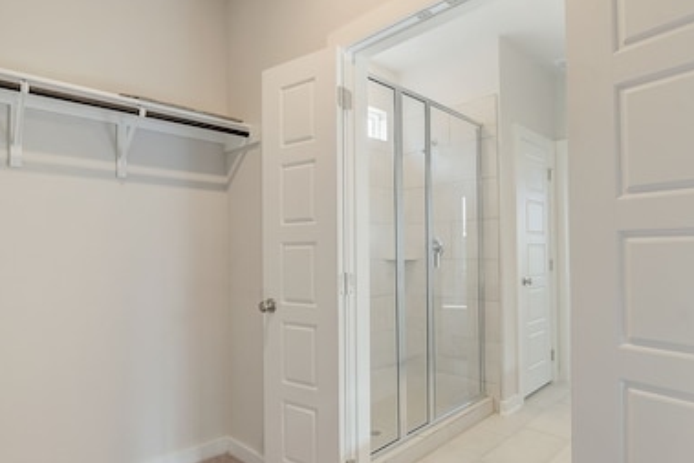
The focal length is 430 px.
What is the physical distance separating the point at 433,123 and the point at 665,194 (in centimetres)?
234

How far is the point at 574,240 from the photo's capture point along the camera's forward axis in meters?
1.12

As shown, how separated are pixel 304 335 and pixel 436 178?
1.72 m

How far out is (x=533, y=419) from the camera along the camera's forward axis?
296 cm

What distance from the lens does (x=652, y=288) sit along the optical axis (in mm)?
973

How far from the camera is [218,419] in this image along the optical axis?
2648mm

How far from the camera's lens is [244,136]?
2.53 m

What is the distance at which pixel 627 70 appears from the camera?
40.4 inches

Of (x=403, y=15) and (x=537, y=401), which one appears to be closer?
(x=403, y=15)

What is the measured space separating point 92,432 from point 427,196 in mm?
2427

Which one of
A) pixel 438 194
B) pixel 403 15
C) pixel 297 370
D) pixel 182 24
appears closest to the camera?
pixel 403 15

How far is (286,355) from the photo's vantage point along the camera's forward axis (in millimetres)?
2081

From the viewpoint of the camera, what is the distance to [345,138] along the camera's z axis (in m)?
1.93

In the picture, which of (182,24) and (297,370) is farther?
(182,24)

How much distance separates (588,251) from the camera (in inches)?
42.8

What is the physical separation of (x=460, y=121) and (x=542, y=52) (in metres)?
1.03

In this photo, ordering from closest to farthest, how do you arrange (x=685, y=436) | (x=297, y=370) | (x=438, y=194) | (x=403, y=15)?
(x=685, y=436) < (x=403, y=15) < (x=297, y=370) < (x=438, y=194)

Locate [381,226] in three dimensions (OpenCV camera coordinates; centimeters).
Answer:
(26, -3, 289)

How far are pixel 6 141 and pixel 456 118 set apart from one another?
2.75 meters

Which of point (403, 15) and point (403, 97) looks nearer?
point (403, 15)

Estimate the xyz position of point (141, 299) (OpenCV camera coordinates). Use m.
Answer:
(-1.10, 0.37, 2.41)

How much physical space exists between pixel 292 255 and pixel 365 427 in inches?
34.3

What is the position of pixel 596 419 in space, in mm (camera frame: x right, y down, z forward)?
(658, 495, 1058)
